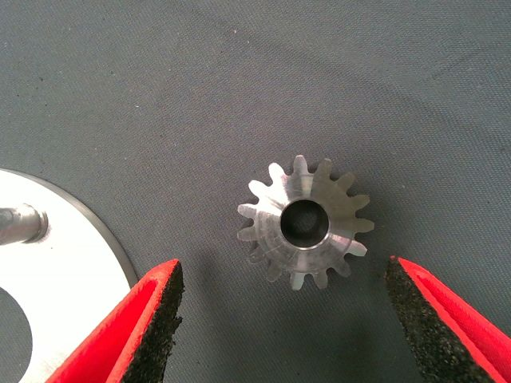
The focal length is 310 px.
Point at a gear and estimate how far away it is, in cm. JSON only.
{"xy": [297, 247], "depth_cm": 9.7}
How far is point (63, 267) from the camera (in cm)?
11.7
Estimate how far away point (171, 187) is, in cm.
12.1
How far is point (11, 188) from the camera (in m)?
0.117
